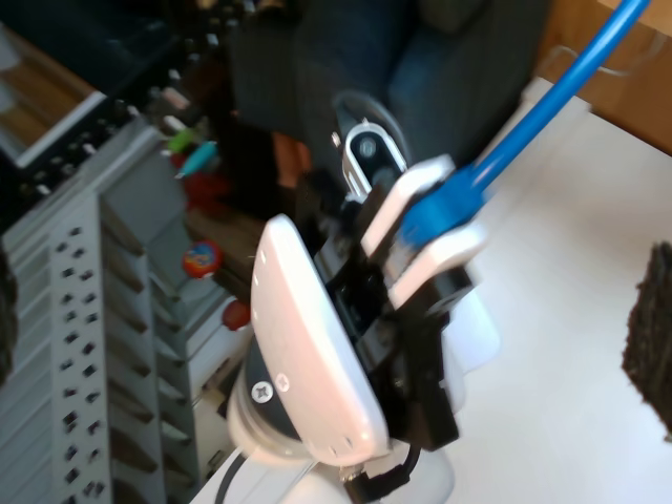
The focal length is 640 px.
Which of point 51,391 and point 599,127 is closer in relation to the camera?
point 599,127

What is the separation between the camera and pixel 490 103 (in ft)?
5.577

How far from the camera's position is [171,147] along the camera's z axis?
118.91 inches

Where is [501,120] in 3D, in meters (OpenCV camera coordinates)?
(0.465, -0.382, 1.894)

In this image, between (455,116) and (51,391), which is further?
(51,391)

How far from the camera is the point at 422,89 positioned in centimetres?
124.3

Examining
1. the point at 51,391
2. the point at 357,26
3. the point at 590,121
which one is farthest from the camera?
the point at 51,391

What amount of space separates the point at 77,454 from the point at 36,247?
108.8cm

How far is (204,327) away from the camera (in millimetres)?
4188

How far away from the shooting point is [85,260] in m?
3.295

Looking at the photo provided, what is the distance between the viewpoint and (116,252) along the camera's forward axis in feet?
11.447

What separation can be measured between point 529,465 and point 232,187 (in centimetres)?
197.7

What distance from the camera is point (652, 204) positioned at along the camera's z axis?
1.850 metres

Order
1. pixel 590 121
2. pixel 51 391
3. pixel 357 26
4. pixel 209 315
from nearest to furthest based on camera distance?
1. pixel 357 26
2. pixel 590 121
3. pixel 51 391
4. pixel 209 315

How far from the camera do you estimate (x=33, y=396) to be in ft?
9.914

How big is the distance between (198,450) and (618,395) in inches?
115.32

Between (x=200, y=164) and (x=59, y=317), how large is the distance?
104.6 centimetres

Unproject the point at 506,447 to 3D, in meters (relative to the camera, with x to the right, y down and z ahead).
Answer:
(0.405, 0.493, 1.600)

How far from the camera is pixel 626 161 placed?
1914mm

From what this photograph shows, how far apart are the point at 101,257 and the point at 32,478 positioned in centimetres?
108.4

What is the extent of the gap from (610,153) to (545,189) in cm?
24.0

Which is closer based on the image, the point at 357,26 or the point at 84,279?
the point at 357,26

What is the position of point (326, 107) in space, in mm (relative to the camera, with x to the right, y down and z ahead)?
(-33, -263, 1184)
